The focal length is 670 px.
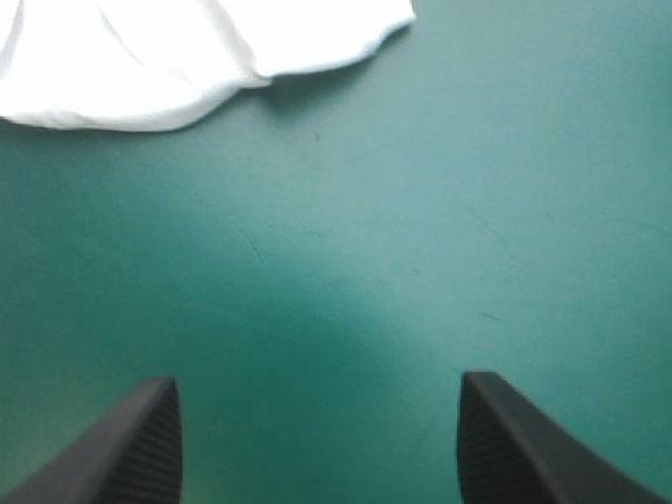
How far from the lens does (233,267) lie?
259 millimetres

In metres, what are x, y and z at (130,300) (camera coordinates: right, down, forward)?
(-0.079, 0.019, 0.258)

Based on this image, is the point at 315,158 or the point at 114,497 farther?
the point at 315,158

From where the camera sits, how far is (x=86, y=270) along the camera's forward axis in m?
0.258

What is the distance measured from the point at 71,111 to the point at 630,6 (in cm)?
21.9

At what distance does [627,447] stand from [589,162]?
0.108 metres

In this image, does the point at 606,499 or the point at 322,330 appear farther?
the point at 322,330

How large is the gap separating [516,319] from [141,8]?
0.185m

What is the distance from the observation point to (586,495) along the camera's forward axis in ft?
0.260

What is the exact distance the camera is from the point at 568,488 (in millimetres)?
81

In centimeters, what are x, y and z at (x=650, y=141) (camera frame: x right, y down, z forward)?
(12.1, -4.3, 26.7)

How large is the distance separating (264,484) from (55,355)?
0.093m

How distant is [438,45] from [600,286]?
11.2 centimetres

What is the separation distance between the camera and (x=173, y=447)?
0.369 feet

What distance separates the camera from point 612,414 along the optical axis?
0.260m

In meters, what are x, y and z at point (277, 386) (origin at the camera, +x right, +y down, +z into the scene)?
(-0.022, 0.051, 0.257)

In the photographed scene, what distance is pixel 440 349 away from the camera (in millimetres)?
259

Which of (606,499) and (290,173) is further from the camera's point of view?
(290,173)

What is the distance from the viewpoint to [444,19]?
0.267 meters

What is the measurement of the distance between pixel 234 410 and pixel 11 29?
170 mm

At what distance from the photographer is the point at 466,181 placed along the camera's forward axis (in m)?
0.265
